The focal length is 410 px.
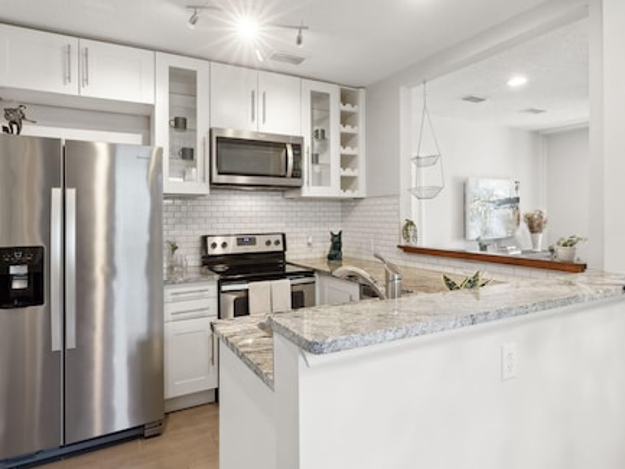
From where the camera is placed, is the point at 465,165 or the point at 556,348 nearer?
the point at 556,348

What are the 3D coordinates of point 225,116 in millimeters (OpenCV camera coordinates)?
(-713, -981, 3403)

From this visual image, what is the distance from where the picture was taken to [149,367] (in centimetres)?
266

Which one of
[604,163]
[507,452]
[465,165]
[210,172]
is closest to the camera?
[507,452]

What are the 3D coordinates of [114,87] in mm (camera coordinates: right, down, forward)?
(-1431, -1071, 3000)

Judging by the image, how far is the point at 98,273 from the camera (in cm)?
249

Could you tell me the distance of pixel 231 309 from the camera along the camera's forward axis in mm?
3148

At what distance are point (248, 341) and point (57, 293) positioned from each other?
1.53 meters

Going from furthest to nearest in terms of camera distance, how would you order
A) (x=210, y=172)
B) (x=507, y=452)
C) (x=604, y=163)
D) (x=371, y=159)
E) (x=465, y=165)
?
(x=465, y=165)
(x=371, y=159)
(x=210, y=172)
(x=604, y=163)
(x=507, y=452)

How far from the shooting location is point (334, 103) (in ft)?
12.8

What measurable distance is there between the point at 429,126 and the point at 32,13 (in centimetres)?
424

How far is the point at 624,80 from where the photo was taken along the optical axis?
74.1 inches

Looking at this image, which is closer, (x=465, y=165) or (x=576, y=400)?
(x=576, y=400)

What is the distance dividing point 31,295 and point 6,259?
23 cm

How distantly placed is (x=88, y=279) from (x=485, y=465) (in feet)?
7.29

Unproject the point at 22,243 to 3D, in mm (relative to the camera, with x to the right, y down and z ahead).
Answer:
(-1575, 43, 2299)

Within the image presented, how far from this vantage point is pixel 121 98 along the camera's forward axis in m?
3.04

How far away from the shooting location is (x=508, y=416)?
1.31 metres

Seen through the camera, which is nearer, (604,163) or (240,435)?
(240,435)

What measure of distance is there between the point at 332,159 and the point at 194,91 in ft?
4.45

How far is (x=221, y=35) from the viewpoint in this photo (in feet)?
9.44

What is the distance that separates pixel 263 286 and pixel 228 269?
38 centimetres

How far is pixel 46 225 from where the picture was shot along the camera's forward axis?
2343 mm
